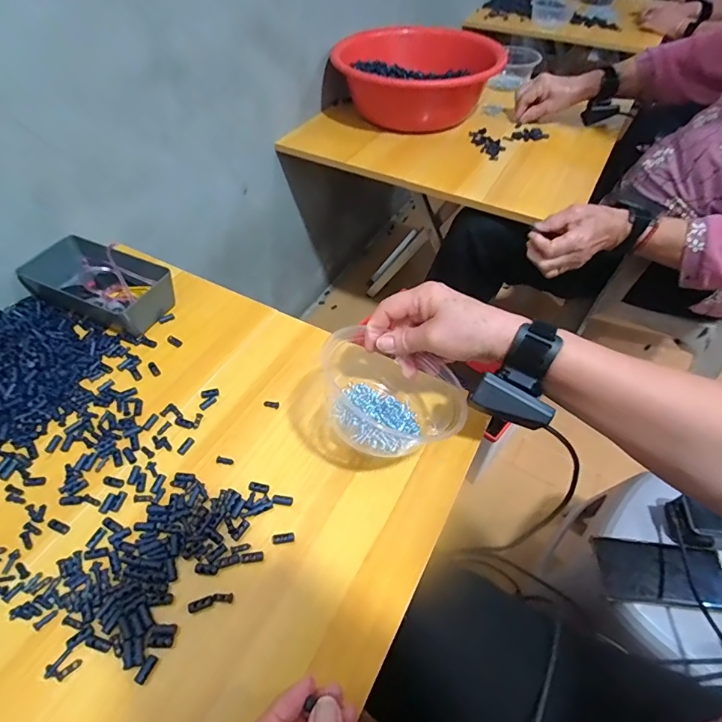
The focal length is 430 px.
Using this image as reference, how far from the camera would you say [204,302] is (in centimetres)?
57.3

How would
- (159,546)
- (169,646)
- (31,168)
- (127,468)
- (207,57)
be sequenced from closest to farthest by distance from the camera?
1. (169,646)
2. (159,546)
3. (127,468)
4. (31,168)
5. (207,57)

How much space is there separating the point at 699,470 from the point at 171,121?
76.0cm

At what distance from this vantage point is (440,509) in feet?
1.333

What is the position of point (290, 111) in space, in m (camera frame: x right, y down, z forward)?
(-0.142, -0.500, 0.869)

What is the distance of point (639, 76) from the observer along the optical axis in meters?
0.848

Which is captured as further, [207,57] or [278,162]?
[278,162]

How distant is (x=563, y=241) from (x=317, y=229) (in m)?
0.894

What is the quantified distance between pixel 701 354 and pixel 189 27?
1.026 m

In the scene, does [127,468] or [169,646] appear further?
[127,468]

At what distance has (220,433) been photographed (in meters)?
0.450

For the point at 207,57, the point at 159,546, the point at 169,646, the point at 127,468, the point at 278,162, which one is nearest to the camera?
the point at 169,646

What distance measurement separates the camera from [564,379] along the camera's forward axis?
14.40 inches

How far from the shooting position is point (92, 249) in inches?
23.25

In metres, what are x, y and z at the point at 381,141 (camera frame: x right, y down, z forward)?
(0.040, -0.426, 0.840)

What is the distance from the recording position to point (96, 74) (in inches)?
21.35

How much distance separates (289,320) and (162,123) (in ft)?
1.194

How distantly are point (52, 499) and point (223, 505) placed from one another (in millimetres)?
161

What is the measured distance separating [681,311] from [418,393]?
2.047ft

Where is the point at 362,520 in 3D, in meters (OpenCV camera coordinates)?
(0.002, 0.148, 0.400)

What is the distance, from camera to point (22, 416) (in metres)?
0.452

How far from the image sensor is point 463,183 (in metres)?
0.763

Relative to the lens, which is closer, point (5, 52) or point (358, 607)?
point (358, 607)
